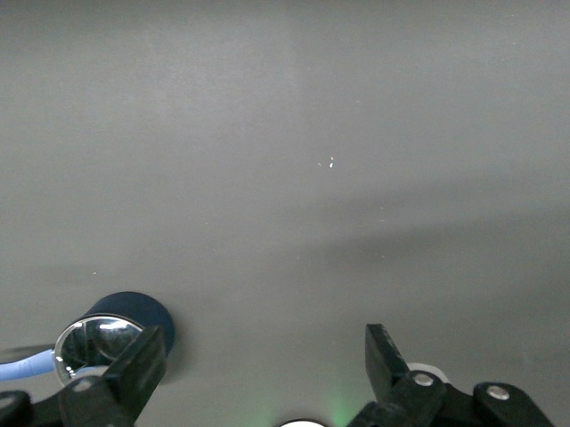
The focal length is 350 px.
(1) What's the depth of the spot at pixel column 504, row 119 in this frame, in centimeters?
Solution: Approx. 53 centimeters.
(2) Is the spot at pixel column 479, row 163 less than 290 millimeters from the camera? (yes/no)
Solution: No.
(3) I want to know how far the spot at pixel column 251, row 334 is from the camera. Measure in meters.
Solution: Approx. 0.63 meters.
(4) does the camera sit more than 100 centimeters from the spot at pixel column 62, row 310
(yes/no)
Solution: No.
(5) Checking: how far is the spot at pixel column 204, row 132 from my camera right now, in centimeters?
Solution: Approx. 54 centimeters.
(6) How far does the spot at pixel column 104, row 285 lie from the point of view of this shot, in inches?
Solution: Approx. 24 inches.
